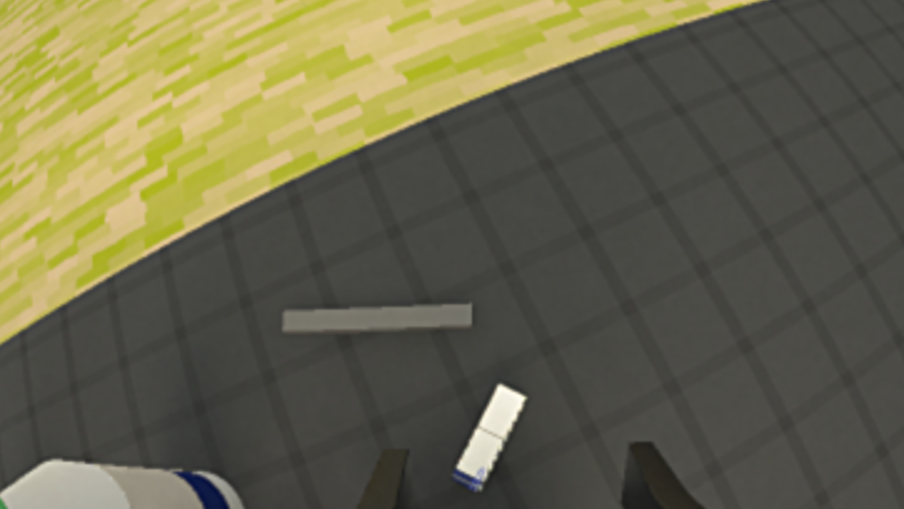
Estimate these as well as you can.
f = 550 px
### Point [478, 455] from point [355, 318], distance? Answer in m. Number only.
0.10

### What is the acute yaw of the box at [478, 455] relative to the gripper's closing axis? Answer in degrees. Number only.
62

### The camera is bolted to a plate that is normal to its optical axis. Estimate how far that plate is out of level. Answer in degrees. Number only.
23

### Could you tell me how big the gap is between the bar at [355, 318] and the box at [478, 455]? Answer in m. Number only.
0.04

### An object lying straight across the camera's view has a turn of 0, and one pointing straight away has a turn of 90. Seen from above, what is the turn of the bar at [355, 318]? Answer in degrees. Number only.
0

